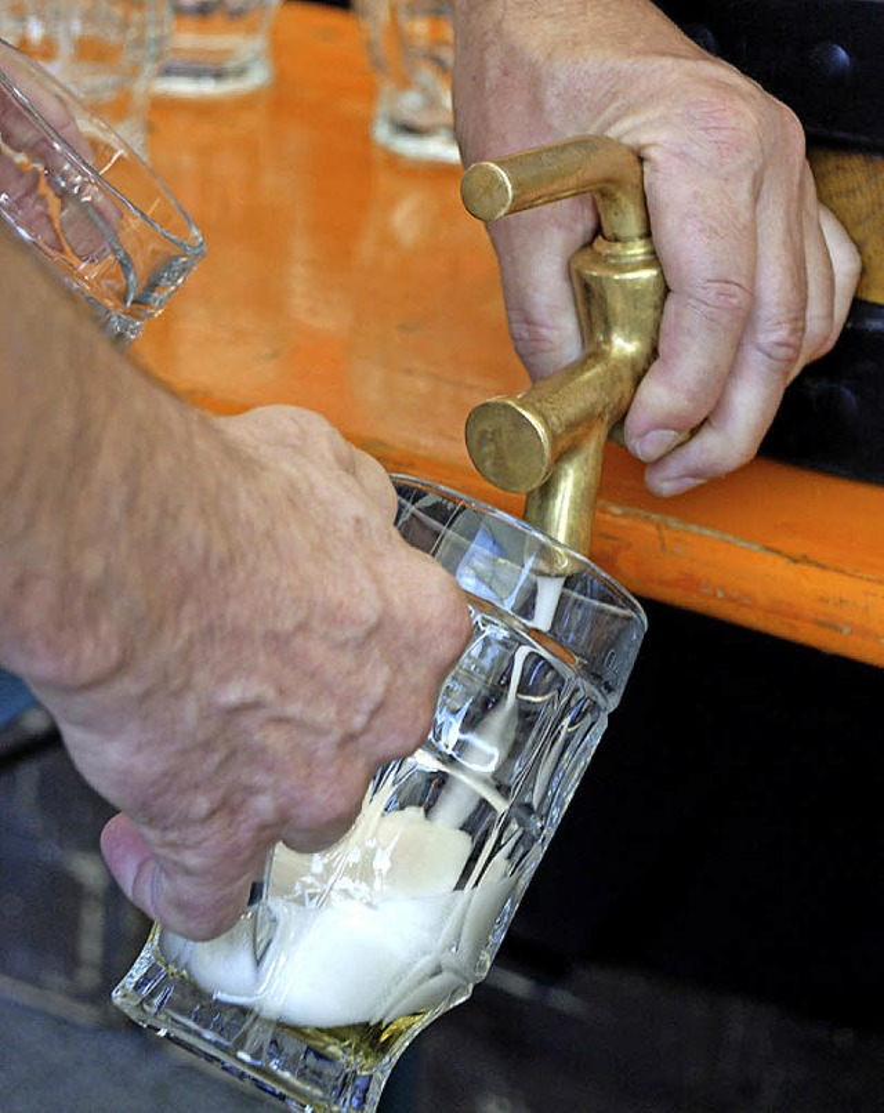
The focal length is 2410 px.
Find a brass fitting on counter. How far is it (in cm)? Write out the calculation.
Position in the image: (611, 326)
Edge pixels: (557, 537), (590, 136)
Size in pixels = sqrt((590 - 557)^2 + (537 - 136)^2) = 402 px
Actual size ≈ 11.5 cm
Depth = focal length * actual size / size in pixels = 2410 * 11.5 / 402 = 68.9 cm
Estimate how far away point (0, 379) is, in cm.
52.2
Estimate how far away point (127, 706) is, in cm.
56.9
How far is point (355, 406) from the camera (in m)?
0.821
